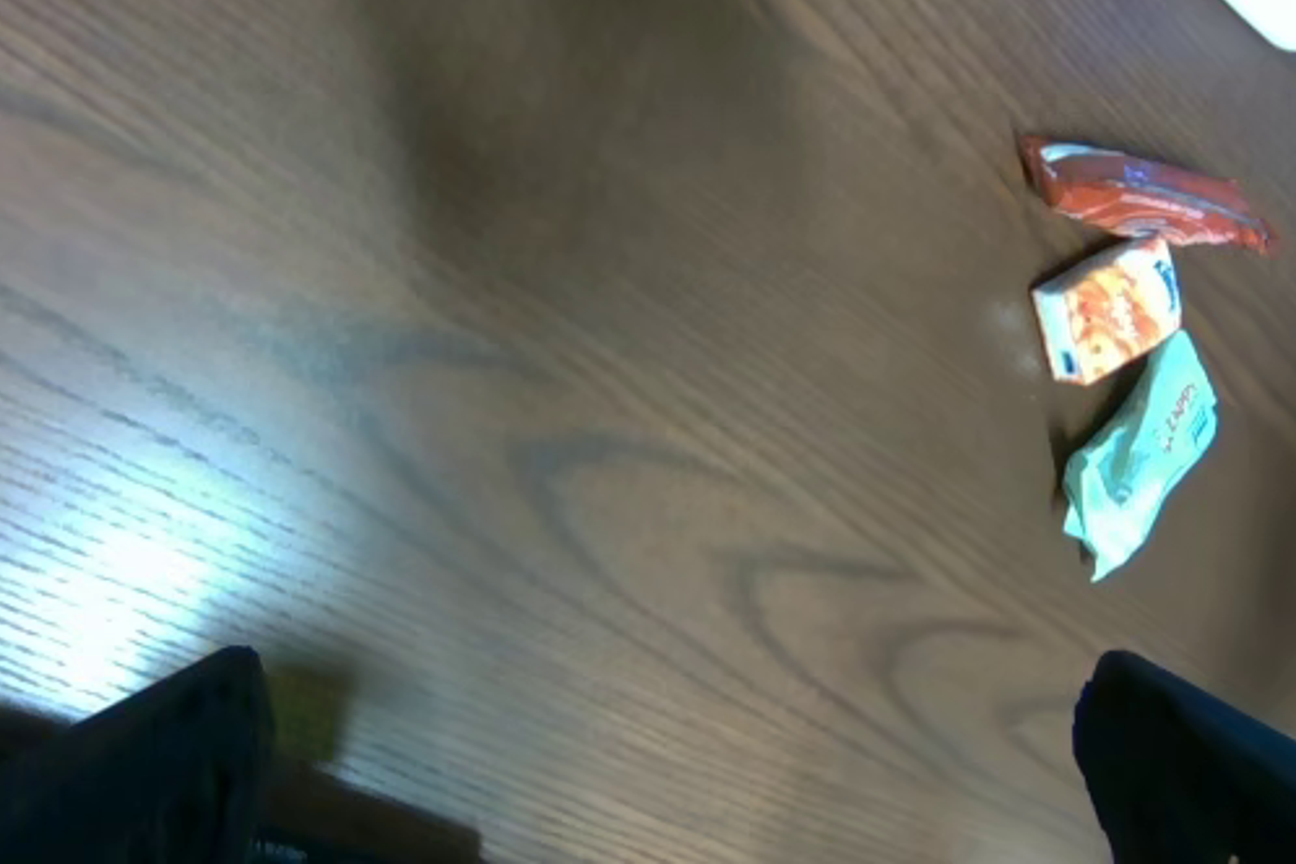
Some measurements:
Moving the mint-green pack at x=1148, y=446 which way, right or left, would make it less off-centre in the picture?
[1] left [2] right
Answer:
1
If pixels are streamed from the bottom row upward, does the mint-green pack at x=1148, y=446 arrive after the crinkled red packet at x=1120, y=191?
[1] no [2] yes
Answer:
1
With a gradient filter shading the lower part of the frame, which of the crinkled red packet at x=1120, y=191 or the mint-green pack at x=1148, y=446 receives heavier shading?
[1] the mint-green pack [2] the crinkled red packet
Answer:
1
